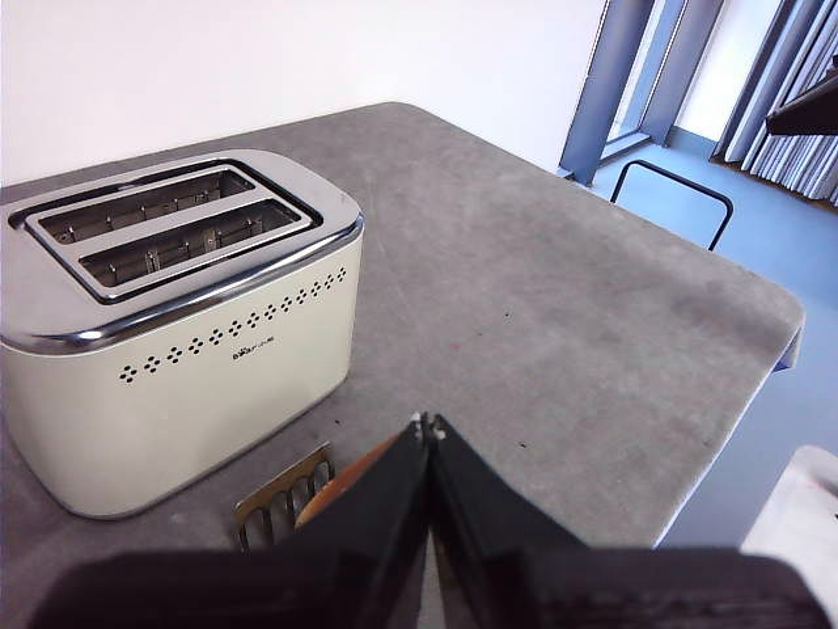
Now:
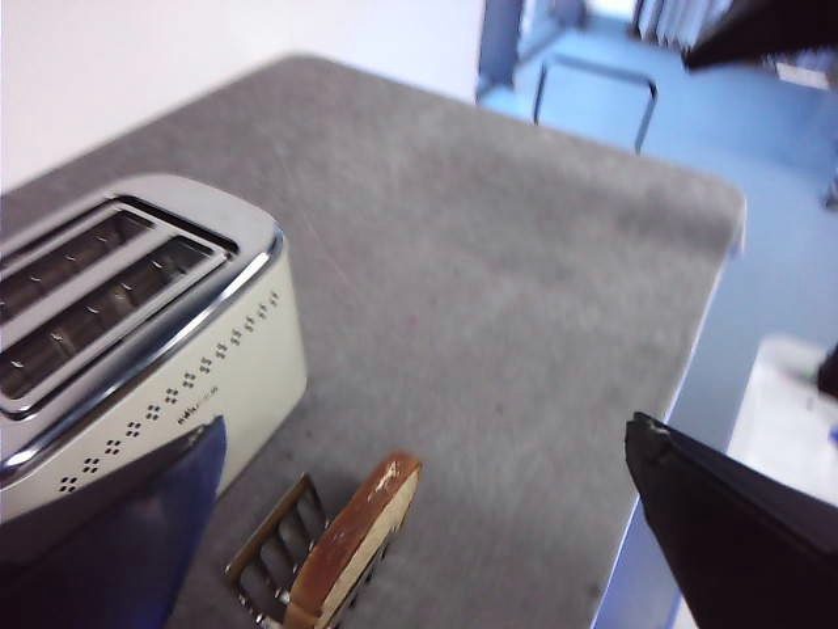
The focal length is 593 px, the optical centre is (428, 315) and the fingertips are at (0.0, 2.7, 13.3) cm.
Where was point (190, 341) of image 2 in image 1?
[263, 283]
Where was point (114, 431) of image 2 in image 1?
[180, 341]
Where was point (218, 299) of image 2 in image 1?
[294, 255]
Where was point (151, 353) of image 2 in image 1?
[228, 282]
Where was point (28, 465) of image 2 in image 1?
[99, 343]
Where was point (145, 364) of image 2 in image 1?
[222, 290]
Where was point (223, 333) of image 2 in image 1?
[291, 287]
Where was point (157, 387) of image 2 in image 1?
[226, 314]
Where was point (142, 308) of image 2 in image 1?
[227, 246]
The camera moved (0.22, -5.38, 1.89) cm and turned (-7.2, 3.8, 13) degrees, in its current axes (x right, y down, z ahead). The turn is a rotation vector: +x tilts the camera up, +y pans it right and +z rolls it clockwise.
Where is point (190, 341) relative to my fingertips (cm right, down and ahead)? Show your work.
Same point in image 1: (263, 283)
Lens distortion: small
Corrected for the turn = (263, 283) rotated by (7.2, -3.8, -13) degrees = (206, 251)
Shift in y = 251 - 341 = -90 px
Pixels from centre = 251 - 315 = -64 px
Depth = (focal length * move down - pixels from centre * move ahead) / shift = (593 * (-5.38) - (-64) * 1.89) / (-90) = (-3190.34 - (-120.96)) / (-90) = -3069.38 / (-90) = 34.1 cm
Right of the camera = (x - centre x) * depth / focal length = (190 - 428) * 34.1 / 593 = -13.7 cm
Down from the camera = (y - centre y) * depth / focal length = (341 - 315) * 34.1 / 593 = 1.5 cm
From the fingertips = (right, down, depth) - fingertips = (-13.7, 1.5, 34.1) - (0.0, 2.7, 13.3) = (-13.7, -1.2, 20.8) cm
Between the fingers? no
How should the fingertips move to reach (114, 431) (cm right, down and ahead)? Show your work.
Same point in image 1: (180, 341)
Lens distortion: small
Corrected for the turn = (180, 341) rotated by (7.2, -3.8, -13) degrees = (138, 328)
Shift in y = 328 - 431 = -103 px
Pixels from centre = 328 - 315 = 13 px
Depth = (focal length * move down - pixels from centre * move ahead) / shift = (593 * (-5.38) - 13 * 1.89) / (-103) = (-3190.34 - 24.57) / (-103) = -3214.91 / (-103) = 31.2 cm
Right of the camera = (x - centre x) * depth / focal length = (114 - 428) * 31.2 / 593 = -16.5 cm
Down from the camera = (y - centre y) * depth / focal length = (431 - 315) * 31.2 / 593 = 6.1 cm
From the fingertips = (right, down, depth) - fingertips = (-16.5, 6.1, 31.2) - (0.0, 2.7, 13.3) = (-16.5, 3.4, 17.9) cm
Between the fingers? no
